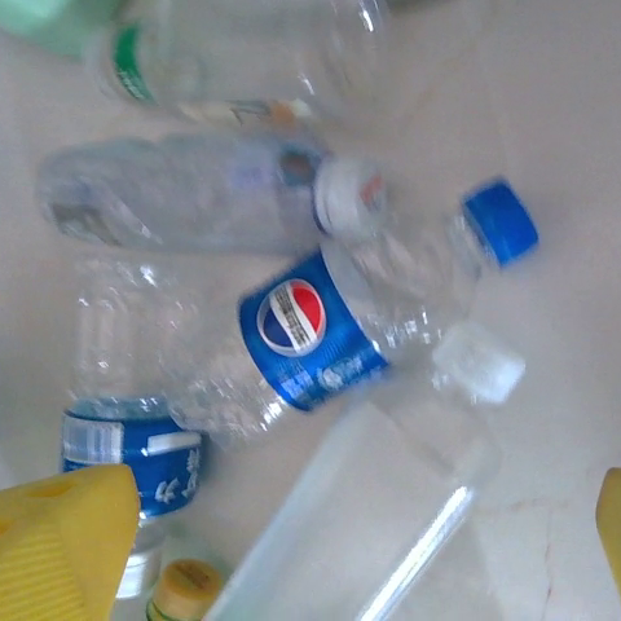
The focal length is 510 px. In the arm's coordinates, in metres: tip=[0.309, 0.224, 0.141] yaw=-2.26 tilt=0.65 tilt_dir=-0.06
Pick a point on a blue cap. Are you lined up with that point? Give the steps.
Blue cap: pixel (497, 216)
Where the gripper would land if lowered straight down: (491, 404)
Offset right in the image ≈ 0.008 m
Offset up in the image ≈ 0.072 m
Image right, in the arm's axes = (cos(yaw), sin(yaw)) = (cos(-2.26), sin(-2.26)) = (-0.636, -0.772)
Image up, in the arm's axes = (-sin(yaw), cos(yaw)) = (0.772, -0.636)
Move = offset right × image right + offset up × image up = 0.008 × (-0.636, -0.772) + 0.072 × (0.772, -0.636) = (0.050, -0.052) m
Goal = tip + move = (0.309, 0.224) + (0.050, -0.052) = (0.359, 0.172) m
Length of the move = √(0.050² + (-0.052)²) = 0.072 m
Lined up (within 0.02 m)? 0.072 ≥ 0.02, so no
